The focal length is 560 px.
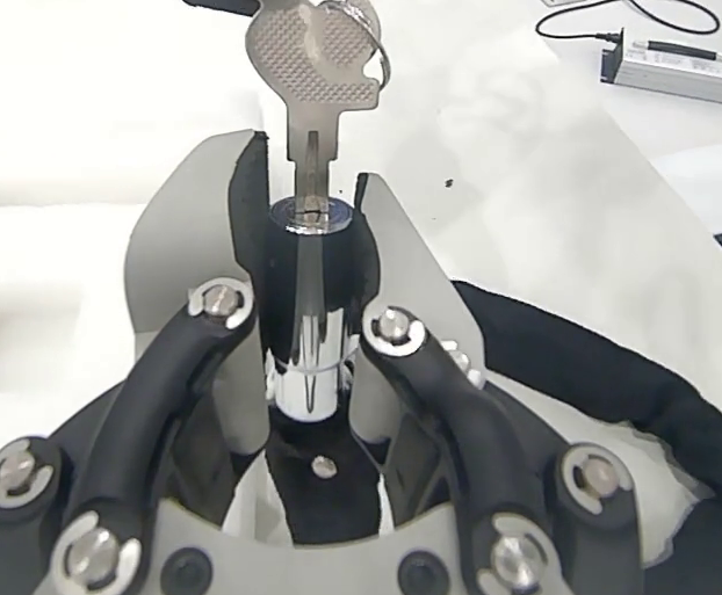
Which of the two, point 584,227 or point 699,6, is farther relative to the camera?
point 699,6

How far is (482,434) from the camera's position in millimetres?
80

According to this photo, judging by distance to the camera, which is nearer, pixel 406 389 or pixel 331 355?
pixel 406 389

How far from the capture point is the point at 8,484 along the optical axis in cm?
7.2

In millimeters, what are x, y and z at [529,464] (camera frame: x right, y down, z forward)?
(22, 22, 81)

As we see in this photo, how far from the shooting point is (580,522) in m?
0.075

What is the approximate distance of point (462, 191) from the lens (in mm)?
324

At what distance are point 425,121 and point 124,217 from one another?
20.0 centimetres

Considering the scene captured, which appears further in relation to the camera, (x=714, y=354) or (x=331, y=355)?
(x=714, y=354)

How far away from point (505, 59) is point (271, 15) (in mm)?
349

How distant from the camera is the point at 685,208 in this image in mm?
323

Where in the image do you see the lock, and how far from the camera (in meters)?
[307,307], 0.111 meters

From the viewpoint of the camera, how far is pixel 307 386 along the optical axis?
0.391 feet

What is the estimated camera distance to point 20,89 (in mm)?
350

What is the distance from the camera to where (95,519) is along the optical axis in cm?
6.6

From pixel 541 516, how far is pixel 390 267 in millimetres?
45

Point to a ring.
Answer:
(385, 65)

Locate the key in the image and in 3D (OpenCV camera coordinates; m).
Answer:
[307, 57], at (-0.010, -0.043, 0.096)

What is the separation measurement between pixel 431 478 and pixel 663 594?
0.563ft

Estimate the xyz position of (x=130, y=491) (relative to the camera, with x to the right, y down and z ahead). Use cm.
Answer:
(-2.8, 2.3, 7.0)

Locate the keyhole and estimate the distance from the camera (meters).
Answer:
(313,216), 0.110 meters
